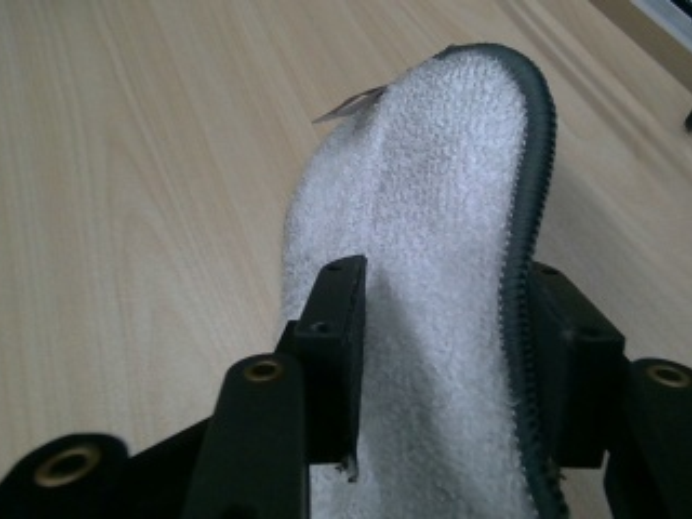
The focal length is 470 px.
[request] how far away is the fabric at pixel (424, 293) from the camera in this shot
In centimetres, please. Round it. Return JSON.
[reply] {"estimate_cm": 10}
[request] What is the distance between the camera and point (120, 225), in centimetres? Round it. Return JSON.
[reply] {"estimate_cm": 19}
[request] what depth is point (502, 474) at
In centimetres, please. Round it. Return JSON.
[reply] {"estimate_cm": 8}
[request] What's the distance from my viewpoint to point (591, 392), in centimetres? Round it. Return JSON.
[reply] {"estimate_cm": 7}
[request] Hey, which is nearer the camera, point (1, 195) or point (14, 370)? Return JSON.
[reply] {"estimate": "point (14, 370)"}
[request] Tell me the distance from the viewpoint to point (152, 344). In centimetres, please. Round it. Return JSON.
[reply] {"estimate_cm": 17}
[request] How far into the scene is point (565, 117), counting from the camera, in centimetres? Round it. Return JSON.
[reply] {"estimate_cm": 17}
